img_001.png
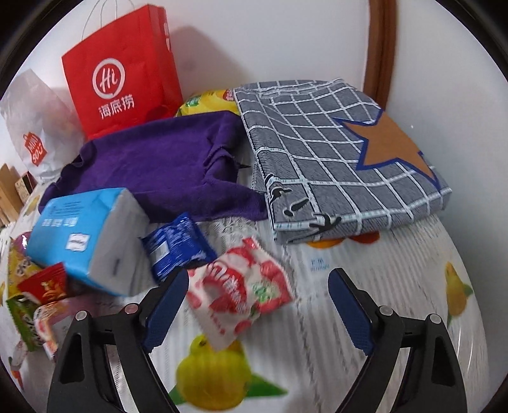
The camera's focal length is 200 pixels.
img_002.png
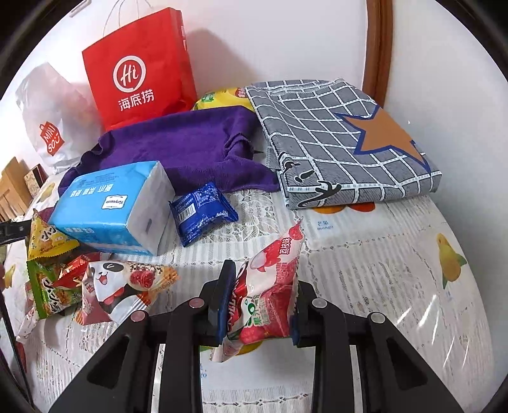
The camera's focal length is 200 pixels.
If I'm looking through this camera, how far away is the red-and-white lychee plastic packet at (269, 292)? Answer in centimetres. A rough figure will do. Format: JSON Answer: {"result_cm": 8}
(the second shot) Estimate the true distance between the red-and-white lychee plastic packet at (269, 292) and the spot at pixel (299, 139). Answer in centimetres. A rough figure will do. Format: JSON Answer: {"result_cm": 20}
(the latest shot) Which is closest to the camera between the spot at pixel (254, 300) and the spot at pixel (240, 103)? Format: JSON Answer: {"result": "spot at pixel (254, 300)"}
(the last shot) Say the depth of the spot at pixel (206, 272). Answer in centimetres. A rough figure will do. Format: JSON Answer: {"result_cm": 16}
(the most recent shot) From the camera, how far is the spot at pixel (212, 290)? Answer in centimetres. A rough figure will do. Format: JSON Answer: {"result_cm": 9}
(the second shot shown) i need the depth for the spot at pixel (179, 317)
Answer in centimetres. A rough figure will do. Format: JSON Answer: {"result_cm": 7}
